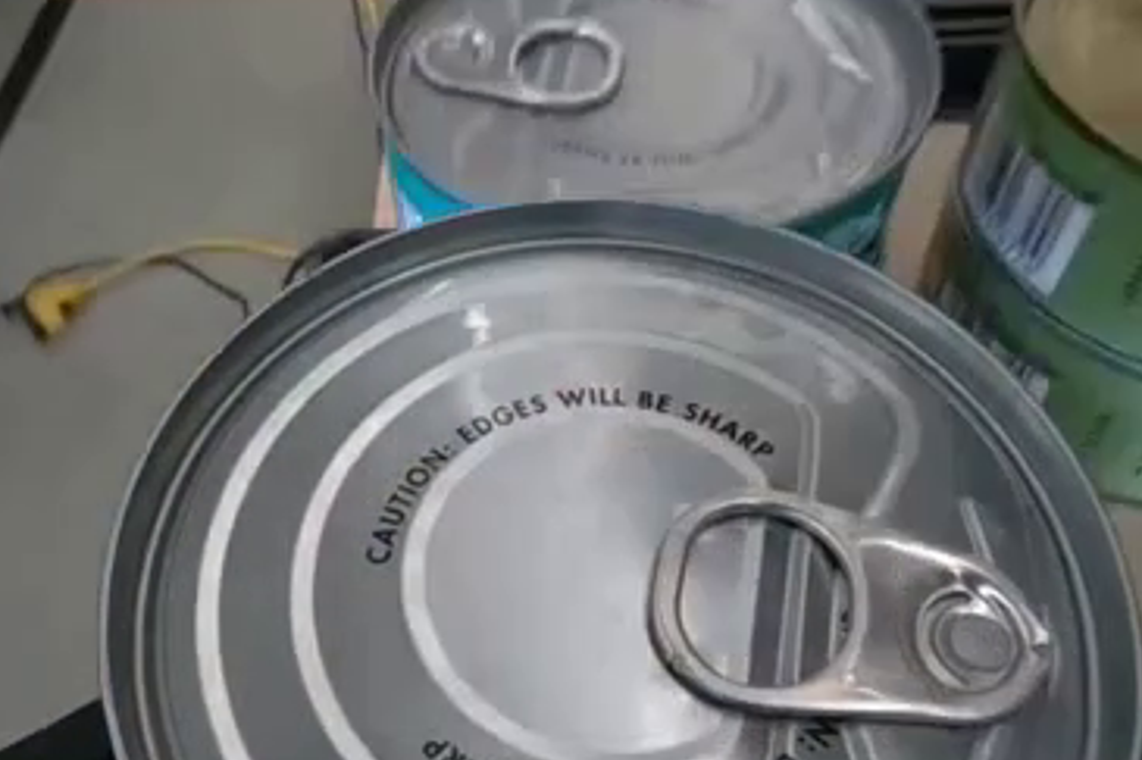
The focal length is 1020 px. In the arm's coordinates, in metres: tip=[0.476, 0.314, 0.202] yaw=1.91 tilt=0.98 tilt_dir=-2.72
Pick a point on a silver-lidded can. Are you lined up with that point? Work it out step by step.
Silver-lidded can: at (627, 630)
Spot straight below the gripper: (600, 702)
Gap right in the picture ≈ 0.003 m
Gap up in the picture ≈ -0.006 m (measured in the arm's xy plane; from this camera angle, the point appears above the landing spot)
Picture right, in the arm's axes = (cos(yaw), sin(yaw)) = (cos(1.91), sin(1.91)) = (-0.333, 0.943)
Picture up, in the arm's axes = (-sin(yaw), cos(yaw)) = (-0.943, -0.333)
Move = gap right × picture right + gap up × picture up = 0.003 × (-0.333, 0.943) + (-0.006) × (-0.943, -0.333) = (0.005, 0.005) m
New position = tip + move = (0.476, 0.314) + (0.005, 0.005) = (0.481, 0.319) m
Distance to move = √(0.005² + 0.005²) = 0.007 m
Lined up (within 0.02 m)? 0.007 < 0.02, so yes
